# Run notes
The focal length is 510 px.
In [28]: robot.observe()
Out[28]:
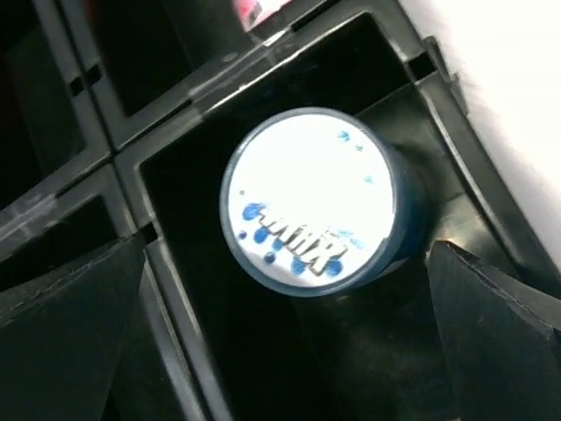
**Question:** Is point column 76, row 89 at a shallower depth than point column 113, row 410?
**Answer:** yes

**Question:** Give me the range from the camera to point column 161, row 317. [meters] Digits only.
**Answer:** 0.185

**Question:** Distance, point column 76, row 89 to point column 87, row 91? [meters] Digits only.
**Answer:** 0.010

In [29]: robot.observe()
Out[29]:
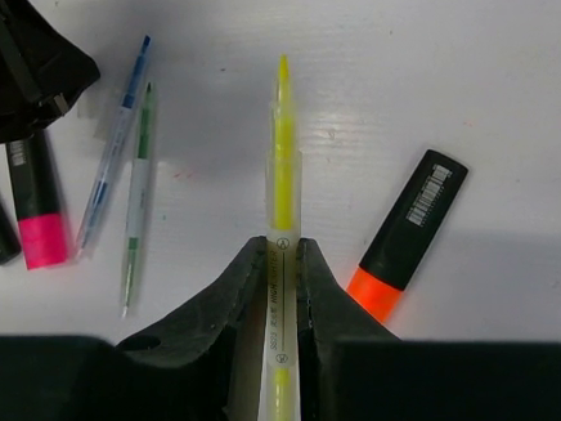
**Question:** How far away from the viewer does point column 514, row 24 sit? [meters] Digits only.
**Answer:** 0.249

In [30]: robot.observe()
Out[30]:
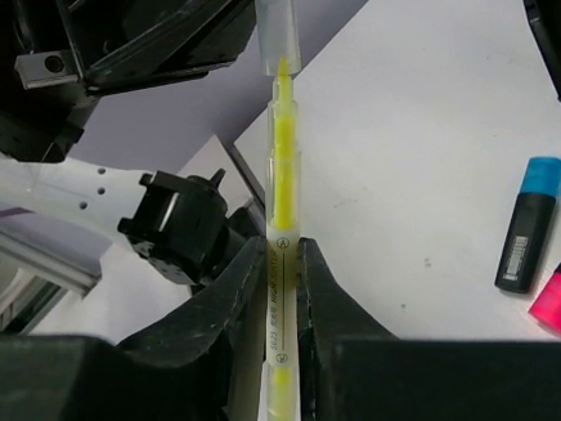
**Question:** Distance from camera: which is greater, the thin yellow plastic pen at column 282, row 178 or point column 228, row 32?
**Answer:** point column 228, row 32

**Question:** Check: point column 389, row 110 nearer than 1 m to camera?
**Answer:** yes

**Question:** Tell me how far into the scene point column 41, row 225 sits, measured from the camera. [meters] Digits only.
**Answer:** 0.745

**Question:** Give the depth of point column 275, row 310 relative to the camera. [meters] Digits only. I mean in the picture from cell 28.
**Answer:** 0.225

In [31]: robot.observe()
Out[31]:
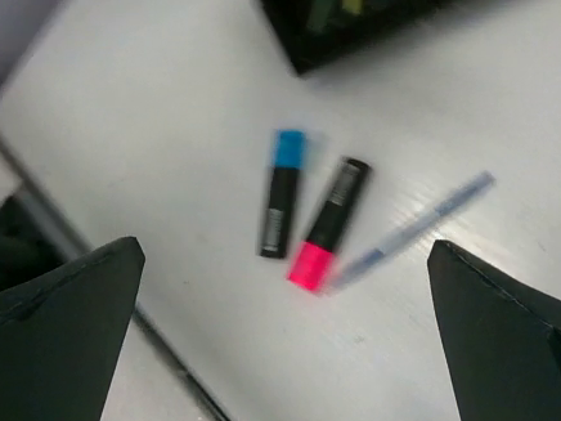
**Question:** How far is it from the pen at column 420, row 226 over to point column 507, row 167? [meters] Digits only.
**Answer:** 0.072

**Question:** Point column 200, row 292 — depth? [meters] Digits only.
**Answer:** 0.430

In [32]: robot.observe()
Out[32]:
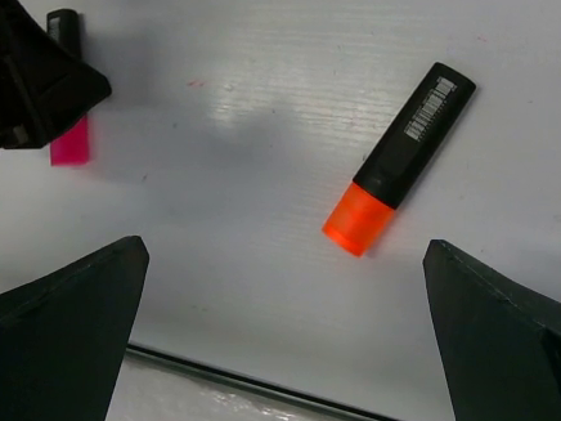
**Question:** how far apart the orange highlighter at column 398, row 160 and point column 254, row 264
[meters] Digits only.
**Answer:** 0.107

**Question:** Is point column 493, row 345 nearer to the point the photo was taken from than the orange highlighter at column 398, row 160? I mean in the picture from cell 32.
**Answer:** yes

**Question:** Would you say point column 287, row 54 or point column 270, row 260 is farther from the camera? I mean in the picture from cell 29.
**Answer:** point column 287, row 54

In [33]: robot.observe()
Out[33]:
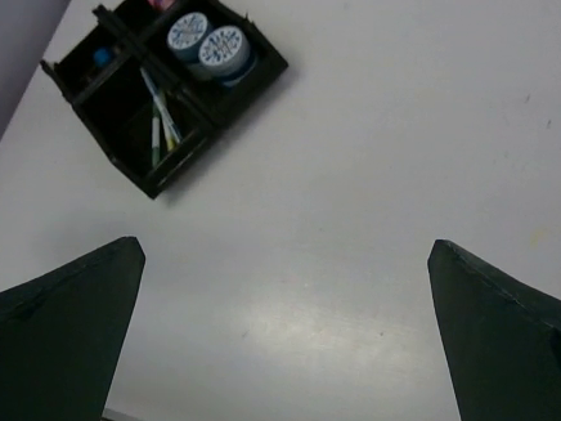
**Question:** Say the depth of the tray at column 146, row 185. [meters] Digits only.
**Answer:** 0.623

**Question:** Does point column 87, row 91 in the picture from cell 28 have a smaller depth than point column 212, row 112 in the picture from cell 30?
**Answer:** yes

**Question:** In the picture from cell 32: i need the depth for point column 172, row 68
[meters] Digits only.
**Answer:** 0.315

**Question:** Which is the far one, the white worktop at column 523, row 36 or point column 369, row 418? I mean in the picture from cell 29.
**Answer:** white worktop at column 523, row 36

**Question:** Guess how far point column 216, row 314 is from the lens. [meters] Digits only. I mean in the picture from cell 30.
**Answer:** 0.090

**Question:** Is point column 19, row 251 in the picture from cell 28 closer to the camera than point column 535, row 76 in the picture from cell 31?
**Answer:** yes

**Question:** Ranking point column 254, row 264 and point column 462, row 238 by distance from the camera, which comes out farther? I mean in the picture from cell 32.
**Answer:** point column 254, row 264

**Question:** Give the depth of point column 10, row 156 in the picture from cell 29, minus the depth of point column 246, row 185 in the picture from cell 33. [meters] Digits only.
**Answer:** -0.292

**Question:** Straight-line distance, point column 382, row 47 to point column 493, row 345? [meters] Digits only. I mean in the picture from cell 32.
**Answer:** 0.200

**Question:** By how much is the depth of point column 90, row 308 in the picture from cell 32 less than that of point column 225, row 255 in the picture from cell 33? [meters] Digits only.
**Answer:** 0.473

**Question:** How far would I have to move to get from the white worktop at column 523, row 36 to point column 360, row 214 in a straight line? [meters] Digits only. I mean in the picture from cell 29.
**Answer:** 0.125

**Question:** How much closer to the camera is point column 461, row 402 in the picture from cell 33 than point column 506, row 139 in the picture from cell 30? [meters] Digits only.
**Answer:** 0.296

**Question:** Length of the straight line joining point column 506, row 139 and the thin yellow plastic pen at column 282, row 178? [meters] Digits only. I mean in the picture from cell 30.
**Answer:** 0.343

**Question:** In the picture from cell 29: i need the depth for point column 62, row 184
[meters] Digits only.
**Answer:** 0.330

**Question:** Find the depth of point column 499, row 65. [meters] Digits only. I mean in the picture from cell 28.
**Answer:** 0.210

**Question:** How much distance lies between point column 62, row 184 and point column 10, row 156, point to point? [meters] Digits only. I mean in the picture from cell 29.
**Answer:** 0.035

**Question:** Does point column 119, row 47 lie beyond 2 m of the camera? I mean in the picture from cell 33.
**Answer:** no

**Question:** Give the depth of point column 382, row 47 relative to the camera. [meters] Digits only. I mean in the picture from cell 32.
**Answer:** 0.260

